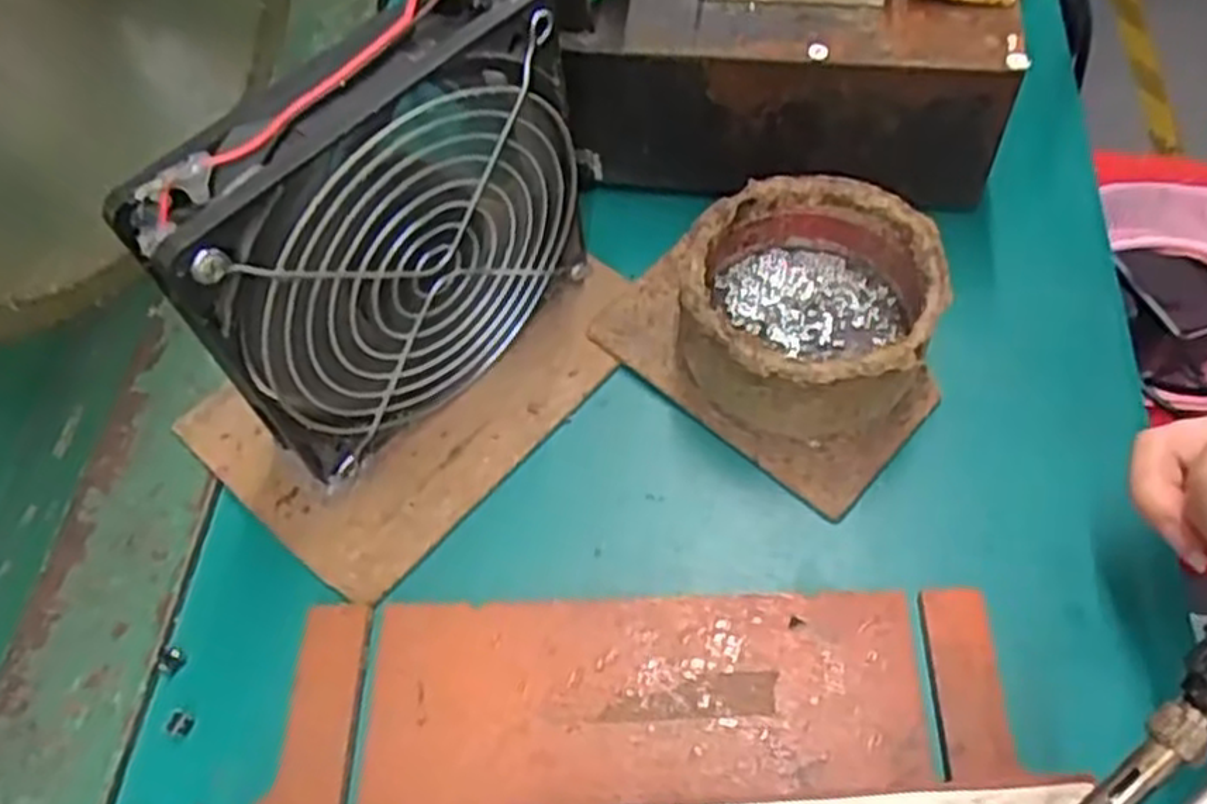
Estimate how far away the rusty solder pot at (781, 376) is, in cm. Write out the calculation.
Edge pixels: (677, 297), (951, 297)
Real size ≈ 9.1 cm
Size in the image = 951 − 677 = 274 px
Focal length ≈ 950 px
Distance from the camera = focal length × real size ÷ size in the image = 950 × 9.1 ÷ 274 = 31.6 cm
